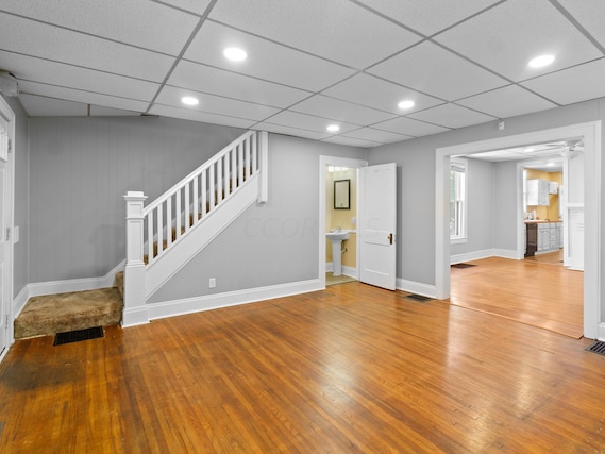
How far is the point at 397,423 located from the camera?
206cm

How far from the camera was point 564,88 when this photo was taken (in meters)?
3.02

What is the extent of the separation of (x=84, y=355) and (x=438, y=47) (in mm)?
3851

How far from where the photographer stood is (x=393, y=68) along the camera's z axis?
2678mm

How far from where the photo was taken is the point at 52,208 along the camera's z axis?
14.5ft

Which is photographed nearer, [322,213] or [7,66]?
[7,66]

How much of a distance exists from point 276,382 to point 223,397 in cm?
41

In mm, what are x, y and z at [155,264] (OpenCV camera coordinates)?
(-1774, 451, 4148)

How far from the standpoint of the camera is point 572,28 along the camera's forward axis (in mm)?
2035

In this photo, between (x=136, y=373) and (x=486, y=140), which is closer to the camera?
(x=136, y=373)

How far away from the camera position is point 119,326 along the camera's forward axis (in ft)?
12.7

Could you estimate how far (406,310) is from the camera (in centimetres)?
437

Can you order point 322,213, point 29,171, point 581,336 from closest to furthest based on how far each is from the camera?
point 581,336
point 29,171
point 322,213

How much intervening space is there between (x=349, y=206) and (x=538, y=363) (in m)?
4.43

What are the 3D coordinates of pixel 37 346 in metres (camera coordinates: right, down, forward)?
(-2.55, 1.15, 3.33)

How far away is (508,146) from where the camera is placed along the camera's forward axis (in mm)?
4026

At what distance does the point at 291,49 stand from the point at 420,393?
2.61 meters

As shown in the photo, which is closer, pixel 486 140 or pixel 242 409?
pixel 242 409

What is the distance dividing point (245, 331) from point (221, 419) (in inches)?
62.4

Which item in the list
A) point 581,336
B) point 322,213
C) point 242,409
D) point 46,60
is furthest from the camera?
point 322,213

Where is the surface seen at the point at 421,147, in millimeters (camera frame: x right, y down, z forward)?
(1831, -1224, 5139)

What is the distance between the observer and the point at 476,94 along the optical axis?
321 cm

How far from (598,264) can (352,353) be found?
2.61 m
